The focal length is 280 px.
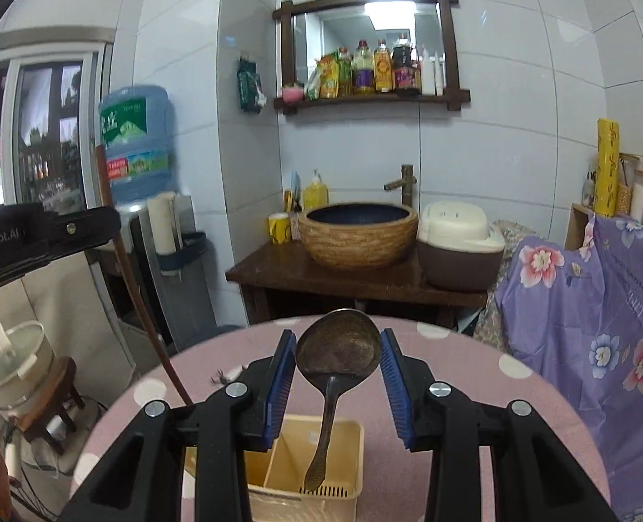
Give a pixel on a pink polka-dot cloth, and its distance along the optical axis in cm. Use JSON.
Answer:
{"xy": [538, 396], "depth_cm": 31.2}

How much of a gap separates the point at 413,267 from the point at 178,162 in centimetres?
88.2

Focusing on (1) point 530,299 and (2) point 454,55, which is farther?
(2) point 454,55

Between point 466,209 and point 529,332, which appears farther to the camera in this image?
point 466,209

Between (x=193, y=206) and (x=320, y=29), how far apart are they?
0.911 meters

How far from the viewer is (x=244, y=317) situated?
1039mm

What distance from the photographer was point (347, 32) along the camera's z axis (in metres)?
0.867

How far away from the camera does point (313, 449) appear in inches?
8.30

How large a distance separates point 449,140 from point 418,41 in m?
0.439

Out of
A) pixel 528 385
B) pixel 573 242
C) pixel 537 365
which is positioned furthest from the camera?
pixel 573 242

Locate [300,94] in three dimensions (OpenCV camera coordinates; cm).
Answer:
(-9.2, -65.5, 95.7)

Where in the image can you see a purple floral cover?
(610, 312)

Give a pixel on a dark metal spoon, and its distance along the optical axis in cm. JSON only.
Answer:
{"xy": [338, 350], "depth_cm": 12.8}

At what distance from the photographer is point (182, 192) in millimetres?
914

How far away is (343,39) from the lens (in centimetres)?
88.6

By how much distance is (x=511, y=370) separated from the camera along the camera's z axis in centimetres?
38.1

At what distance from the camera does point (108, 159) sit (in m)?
0.655

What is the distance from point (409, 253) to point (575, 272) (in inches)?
21.60

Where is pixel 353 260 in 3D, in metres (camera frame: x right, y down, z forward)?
(0.089, -0.001, 0.779)

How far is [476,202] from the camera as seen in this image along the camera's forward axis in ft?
3.194
